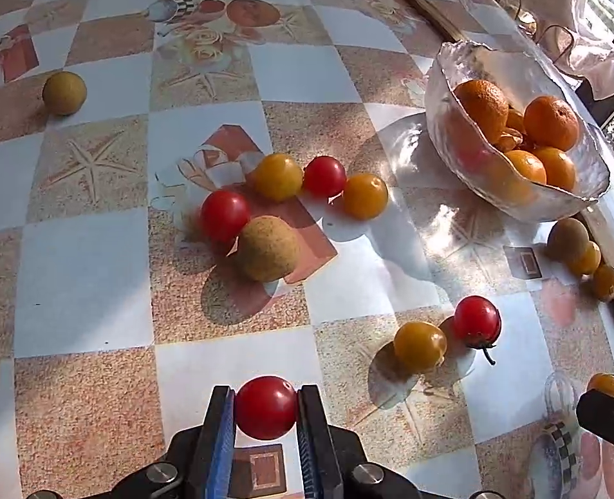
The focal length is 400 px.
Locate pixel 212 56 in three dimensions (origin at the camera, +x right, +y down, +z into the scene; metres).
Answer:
(-0.059, -0.128, 0.235)

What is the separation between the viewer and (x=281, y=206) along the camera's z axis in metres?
0.18

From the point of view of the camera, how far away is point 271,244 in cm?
14.9

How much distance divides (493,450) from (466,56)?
0.23 meters

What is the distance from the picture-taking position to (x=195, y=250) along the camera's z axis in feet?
0.55

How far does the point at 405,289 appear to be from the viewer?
17.8 centimetres

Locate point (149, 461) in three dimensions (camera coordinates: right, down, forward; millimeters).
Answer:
(-57, 77, 123)

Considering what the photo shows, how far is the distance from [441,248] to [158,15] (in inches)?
10.37

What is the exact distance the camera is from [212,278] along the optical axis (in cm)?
16.2

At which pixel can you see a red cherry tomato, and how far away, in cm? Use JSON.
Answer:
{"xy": [267, 405], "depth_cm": 10.7}

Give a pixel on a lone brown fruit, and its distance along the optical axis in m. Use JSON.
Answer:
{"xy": [64, 92], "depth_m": 0.179}

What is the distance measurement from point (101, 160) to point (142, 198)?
1.44 inches

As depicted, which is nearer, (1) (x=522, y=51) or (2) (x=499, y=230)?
(2) (x=499, y=230)

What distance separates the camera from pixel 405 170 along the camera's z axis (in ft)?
0.70

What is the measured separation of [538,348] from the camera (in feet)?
0.58

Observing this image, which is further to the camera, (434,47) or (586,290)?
(434,47)

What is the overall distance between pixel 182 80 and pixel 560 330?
0.26 meters

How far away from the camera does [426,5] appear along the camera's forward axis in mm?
329

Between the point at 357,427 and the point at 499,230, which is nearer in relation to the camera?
the point at 357,427
